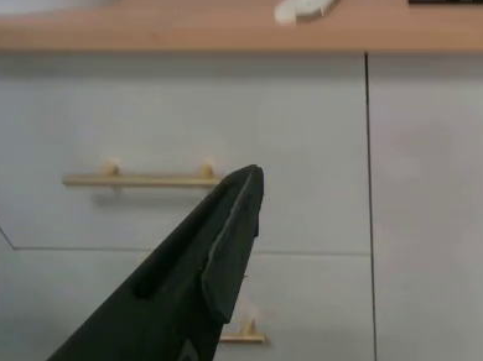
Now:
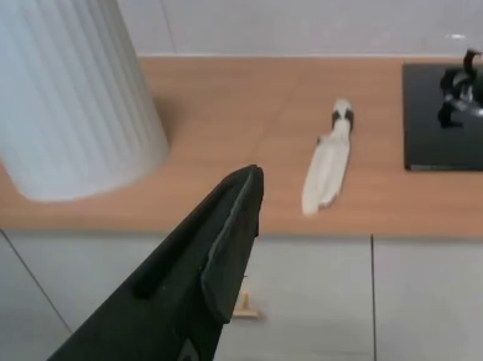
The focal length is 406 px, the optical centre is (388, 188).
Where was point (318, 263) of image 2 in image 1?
[297, 130]
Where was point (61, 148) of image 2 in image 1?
out of view
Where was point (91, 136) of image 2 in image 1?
out of view
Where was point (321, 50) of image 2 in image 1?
out of view
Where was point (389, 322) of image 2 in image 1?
[388, 225]
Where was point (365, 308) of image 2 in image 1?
[359, 204]
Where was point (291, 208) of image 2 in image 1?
[256, 23]
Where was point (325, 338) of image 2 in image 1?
[309, 249]
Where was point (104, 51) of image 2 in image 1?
out of view
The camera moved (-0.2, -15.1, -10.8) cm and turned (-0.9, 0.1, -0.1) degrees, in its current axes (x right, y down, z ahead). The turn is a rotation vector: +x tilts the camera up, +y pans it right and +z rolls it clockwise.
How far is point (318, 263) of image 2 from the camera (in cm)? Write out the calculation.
Match in image 1: (297, 130)
Lens distortion: small
Without the rotation = (297, 130) rotated by (0.9, -0.1, 0.1) degrees = (296, 123)
Shift in y = 123 - 263 = -140 px
Pixels from centre = 123 - 188 = -65 px
Depth = (focal length × move down - pixels from centre × move ahead) / shift = (406 × (-15.1) - (-65) × (-10.8)) / (-140) = (-6130.6 - 702) / (-140) = -6832.6 / (-140) = 48.8 cm
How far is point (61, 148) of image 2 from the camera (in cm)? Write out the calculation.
Match in image 1: out of view, so can't triangulate
Depth by eye ≈ 40.3 cm
